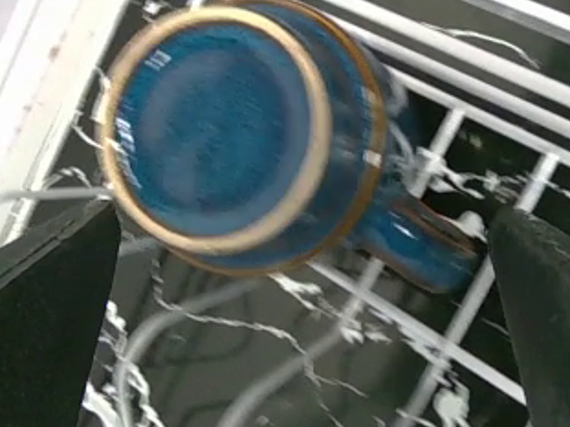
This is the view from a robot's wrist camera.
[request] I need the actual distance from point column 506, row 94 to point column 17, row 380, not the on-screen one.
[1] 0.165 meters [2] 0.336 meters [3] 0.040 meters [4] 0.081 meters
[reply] 1
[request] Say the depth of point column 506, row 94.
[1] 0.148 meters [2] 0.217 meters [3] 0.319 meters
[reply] 2
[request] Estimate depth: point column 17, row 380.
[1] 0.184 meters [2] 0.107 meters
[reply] 2
